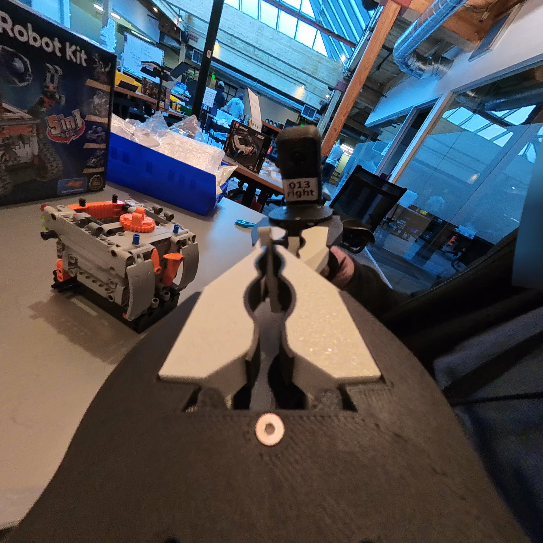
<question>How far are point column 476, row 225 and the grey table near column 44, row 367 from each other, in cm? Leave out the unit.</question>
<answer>396.1</answer>
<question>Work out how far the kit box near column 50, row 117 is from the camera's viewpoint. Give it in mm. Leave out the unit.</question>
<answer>308</answer>
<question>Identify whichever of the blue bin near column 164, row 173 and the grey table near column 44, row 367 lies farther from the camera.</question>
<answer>blue bin</answer>
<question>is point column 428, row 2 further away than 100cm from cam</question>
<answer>Yes.</answer>
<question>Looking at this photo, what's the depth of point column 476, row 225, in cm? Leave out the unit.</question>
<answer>290.6</answer>
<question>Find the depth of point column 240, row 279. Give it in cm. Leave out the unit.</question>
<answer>10.2</answer>
